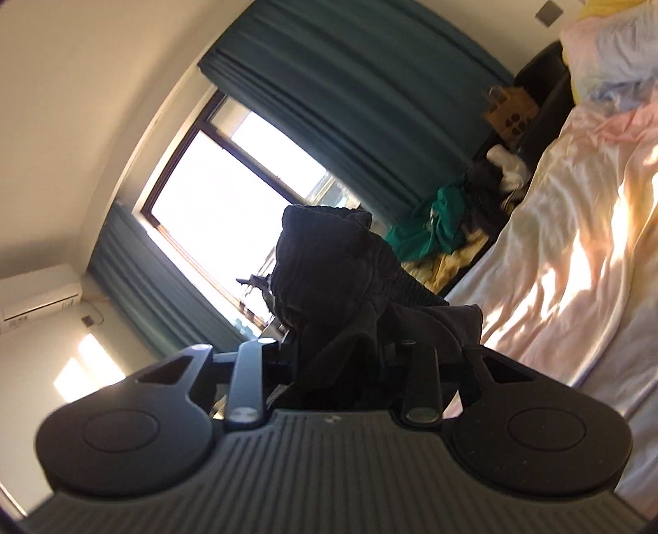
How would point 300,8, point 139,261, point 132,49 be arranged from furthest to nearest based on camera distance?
1. point 139,261
2. point 300,8
3. point 132,49

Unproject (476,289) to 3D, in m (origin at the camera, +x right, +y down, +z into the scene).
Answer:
(0.290, 0.072, 0.578)

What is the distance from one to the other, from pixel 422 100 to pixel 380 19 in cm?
64.2

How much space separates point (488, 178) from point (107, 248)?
2.657 meters

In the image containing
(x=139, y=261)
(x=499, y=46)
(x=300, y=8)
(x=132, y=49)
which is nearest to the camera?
(x=132, y=49)

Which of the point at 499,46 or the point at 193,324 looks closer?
the point at 499,46

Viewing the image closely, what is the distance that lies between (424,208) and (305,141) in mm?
764

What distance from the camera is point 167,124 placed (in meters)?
1.829

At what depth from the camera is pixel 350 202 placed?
1925 mm

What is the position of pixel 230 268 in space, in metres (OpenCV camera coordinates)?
(-0.771, 0.099, 2.165)

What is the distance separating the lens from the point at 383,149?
1643 mm

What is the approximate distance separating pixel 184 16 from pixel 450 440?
2.147m

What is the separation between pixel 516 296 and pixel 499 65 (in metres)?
1.769

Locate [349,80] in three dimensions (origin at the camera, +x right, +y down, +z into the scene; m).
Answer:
(0.088, -1.036, 1.615)

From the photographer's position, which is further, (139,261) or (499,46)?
(139,261)

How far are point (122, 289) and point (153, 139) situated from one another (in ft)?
3.934

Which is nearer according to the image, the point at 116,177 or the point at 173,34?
the point at 173,34

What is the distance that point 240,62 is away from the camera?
64.81 inches

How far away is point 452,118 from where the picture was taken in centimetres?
157.8

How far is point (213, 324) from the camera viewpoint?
1.930m

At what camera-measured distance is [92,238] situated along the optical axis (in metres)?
1.822

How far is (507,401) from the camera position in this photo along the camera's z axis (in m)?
0.056

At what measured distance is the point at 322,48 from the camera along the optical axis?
1.570 metres
